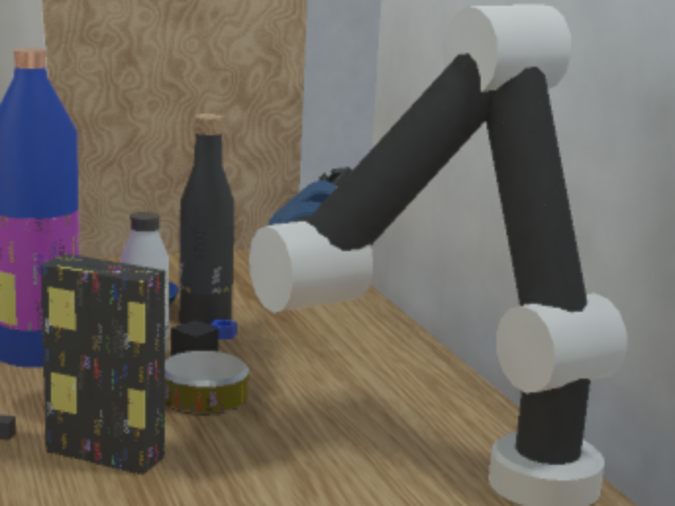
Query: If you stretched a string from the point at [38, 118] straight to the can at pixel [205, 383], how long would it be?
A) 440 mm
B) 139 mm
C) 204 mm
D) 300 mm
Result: D)
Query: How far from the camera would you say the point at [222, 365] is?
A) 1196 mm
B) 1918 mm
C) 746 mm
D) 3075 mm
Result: A)
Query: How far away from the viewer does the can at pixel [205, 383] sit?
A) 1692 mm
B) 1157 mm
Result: B)
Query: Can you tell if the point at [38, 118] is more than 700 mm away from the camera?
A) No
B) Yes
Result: B)
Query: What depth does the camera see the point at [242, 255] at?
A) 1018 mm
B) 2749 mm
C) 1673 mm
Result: C)
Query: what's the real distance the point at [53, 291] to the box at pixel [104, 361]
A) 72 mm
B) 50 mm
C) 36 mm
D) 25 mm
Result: A)
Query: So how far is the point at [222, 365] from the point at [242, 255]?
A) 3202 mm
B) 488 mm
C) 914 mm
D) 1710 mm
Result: B)
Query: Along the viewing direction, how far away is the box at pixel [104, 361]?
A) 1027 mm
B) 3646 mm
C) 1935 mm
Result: A)
